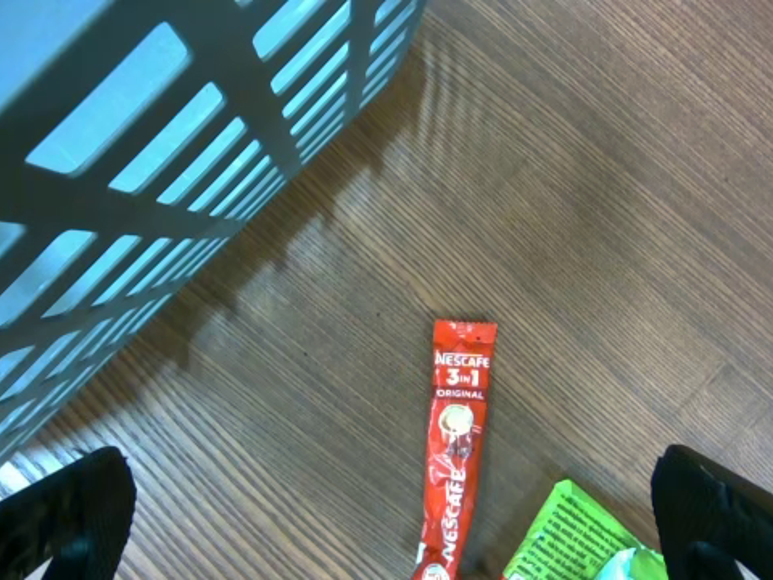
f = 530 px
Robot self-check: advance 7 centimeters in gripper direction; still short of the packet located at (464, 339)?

Yes

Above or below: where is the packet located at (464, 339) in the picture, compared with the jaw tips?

The packet located at (464, 339) appears above the jaw tips in the picture.

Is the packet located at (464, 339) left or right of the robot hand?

The packet located at (464, 339)? right.

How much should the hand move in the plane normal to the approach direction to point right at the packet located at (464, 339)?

It's 3.7 centimeters to the right and 7.7 centimeters down.

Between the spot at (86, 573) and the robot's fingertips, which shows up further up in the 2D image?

In the 2D image, the robot's fingertips appear further up.

